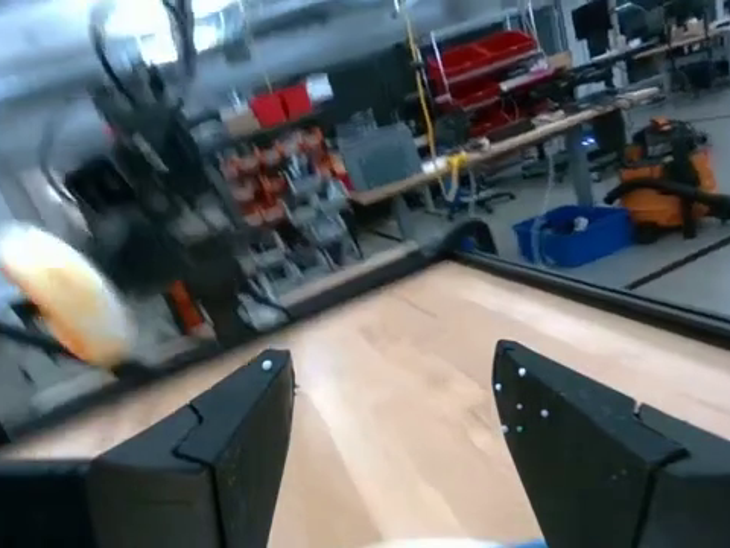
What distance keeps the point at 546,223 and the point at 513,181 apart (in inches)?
49.92

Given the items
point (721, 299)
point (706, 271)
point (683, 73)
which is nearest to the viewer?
point (721, 299)

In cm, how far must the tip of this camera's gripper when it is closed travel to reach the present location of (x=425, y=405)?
34.2

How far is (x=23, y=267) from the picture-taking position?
0.257 m

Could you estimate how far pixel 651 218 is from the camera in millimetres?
2601

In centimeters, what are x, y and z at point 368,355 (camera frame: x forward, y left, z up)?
(55.9, -0.4, -9.3)

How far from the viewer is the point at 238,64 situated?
3525 millimetres

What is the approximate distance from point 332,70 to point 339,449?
3533mm

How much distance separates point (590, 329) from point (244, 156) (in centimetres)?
196.7

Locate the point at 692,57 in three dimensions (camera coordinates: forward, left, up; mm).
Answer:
(4421, -2899, 1920)

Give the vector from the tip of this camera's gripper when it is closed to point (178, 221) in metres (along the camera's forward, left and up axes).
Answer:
(0.242, 0.142, 0.057)

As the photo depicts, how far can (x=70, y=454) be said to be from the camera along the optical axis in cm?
55.6

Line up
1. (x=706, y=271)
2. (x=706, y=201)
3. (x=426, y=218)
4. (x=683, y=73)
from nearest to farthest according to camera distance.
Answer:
(x=706, y=271) → (x=706, y=201) → (x=426, y=218) → (x=683, y=73)

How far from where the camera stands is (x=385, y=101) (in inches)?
142.82

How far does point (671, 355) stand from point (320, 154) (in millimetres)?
2019

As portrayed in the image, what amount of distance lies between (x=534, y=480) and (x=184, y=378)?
650mm

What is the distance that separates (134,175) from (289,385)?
332 mm

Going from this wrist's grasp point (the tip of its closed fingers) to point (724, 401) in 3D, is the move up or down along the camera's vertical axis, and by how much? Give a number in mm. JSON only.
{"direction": "down", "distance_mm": 63}

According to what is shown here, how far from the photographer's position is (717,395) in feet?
1.091

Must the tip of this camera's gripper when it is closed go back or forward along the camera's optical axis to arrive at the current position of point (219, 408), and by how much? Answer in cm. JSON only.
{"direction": "back", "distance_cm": 3.8}

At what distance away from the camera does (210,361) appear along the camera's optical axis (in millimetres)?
694

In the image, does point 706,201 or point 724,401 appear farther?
point 706,201

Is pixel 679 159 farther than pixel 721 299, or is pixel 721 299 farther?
pixel 679 159

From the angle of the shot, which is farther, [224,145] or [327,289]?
[224,145]

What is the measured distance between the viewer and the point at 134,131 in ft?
1.262

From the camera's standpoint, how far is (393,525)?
31.7 cm

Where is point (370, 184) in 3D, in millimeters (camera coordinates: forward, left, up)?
(2288, -22, 413)
